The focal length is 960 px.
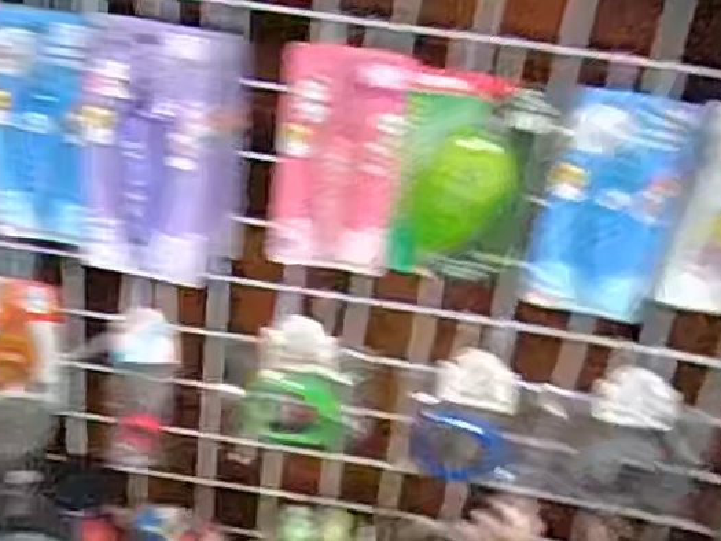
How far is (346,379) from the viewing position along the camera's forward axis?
0.704 meters

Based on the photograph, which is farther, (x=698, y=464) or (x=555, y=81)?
(x=698, y=464)

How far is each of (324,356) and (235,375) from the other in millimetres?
72

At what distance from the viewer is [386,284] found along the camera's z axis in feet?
2.197

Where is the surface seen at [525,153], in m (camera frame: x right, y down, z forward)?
(0.104, -0.074, 0.608)

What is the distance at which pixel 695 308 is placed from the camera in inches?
24.85

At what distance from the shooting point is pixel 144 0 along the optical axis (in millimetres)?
578

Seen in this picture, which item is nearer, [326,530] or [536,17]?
[536,17]

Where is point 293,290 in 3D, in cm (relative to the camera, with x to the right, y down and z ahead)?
(-4.8, 1.4, 67.6)

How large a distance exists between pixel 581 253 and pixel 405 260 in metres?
0.116

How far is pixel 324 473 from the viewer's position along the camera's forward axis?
30.01 inches

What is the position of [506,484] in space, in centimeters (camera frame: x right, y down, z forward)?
(11.0, 16.1, 72.7)

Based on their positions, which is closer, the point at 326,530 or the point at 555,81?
the point at 555,81

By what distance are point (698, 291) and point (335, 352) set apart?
0.815ft

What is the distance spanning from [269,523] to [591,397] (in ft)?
0.902

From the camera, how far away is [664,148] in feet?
1.931

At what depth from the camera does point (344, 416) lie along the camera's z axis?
71.6 centimetres

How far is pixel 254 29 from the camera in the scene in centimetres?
57.9

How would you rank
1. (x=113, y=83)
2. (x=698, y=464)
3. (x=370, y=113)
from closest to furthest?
(x=113, y=83), (x=370, y=113), (x=698, y=464)

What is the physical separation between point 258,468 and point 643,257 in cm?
34.4

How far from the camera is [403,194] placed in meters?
0.632

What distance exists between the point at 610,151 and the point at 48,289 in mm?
405

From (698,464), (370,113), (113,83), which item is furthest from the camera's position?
(698,464)
